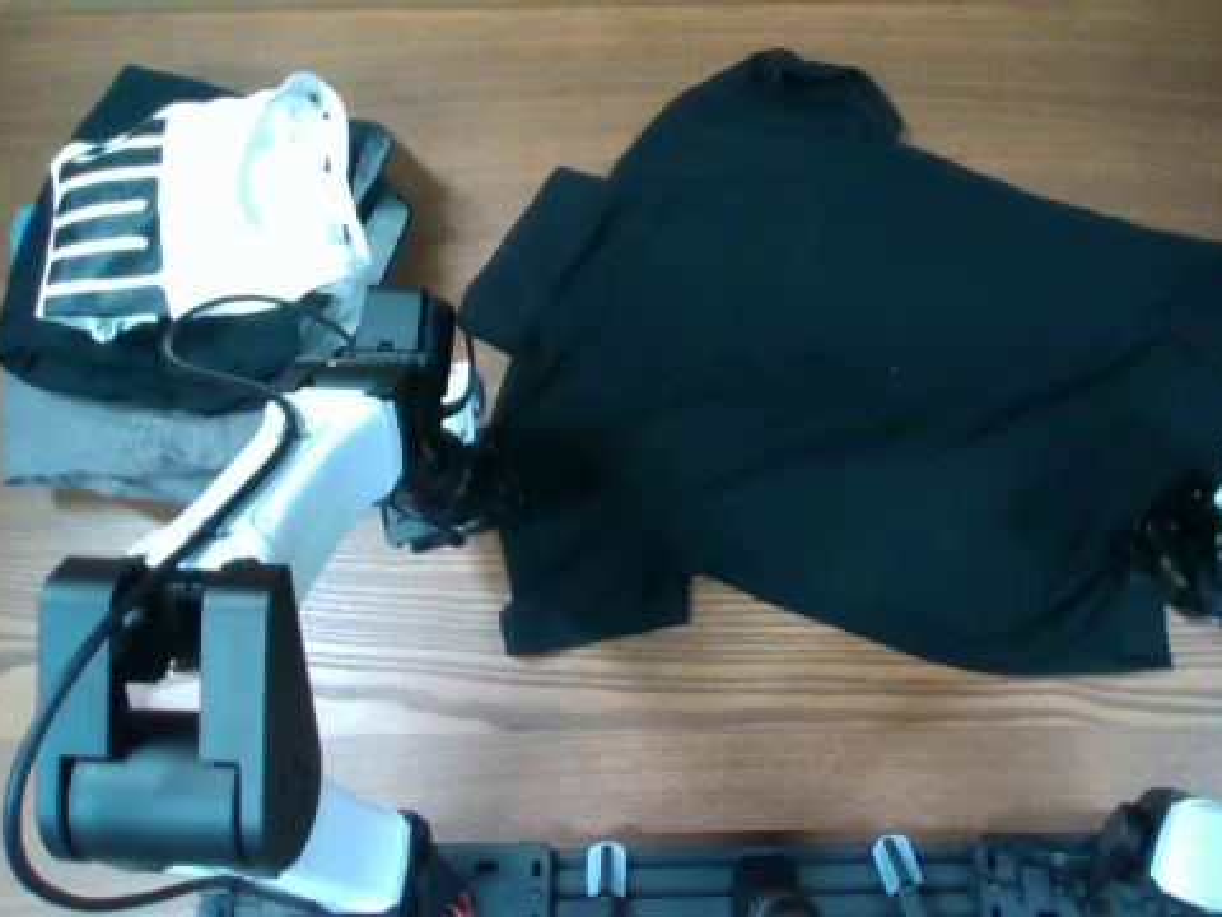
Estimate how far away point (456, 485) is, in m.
0.768
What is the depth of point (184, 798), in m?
0.447
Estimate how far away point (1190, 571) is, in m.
0.792
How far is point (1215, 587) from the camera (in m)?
0.786
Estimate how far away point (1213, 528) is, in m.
0.773
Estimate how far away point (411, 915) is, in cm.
69.1
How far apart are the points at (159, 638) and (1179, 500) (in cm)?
63.2
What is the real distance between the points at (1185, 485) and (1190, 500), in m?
0.011
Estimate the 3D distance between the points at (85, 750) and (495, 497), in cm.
37.9
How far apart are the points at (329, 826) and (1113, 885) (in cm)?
48.3
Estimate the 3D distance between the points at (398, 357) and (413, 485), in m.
0.080
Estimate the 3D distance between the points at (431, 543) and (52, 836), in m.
0.398
